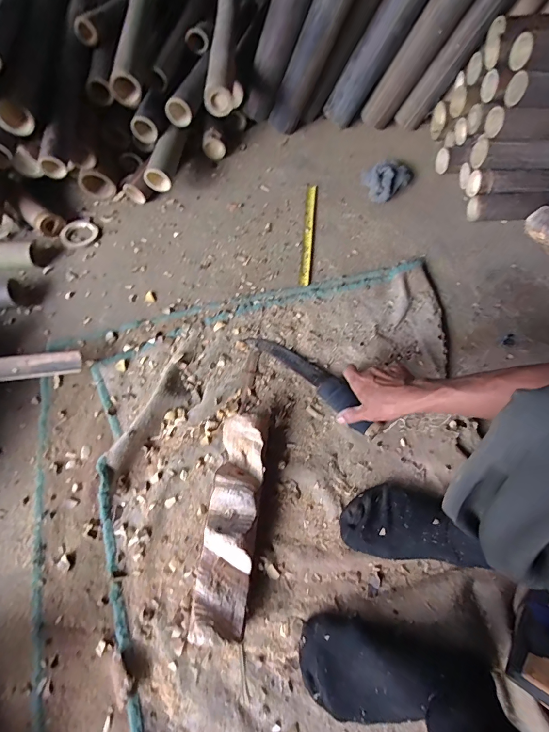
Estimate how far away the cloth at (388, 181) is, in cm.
89.5
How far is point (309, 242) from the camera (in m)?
0.852
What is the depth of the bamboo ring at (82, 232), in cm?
83.7
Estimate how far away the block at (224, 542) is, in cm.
56.4
